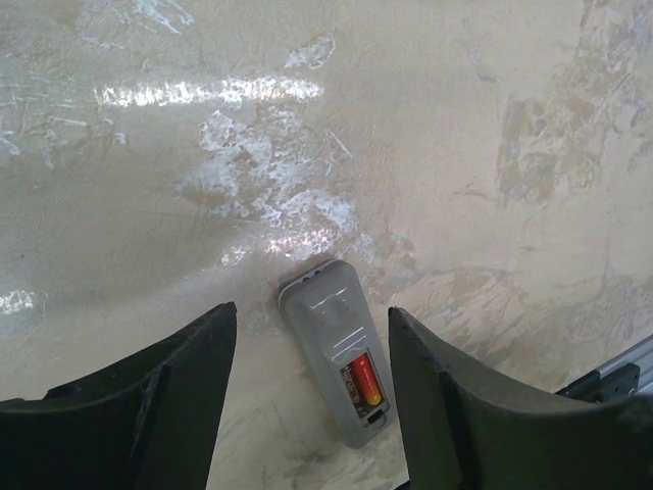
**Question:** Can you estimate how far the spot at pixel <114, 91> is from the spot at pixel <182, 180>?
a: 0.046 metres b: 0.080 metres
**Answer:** a

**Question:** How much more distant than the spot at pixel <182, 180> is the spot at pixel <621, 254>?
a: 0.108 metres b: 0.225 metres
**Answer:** b

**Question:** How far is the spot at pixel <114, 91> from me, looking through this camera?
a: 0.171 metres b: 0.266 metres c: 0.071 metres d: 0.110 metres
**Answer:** a

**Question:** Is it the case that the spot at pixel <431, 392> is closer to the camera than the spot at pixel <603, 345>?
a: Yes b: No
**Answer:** a

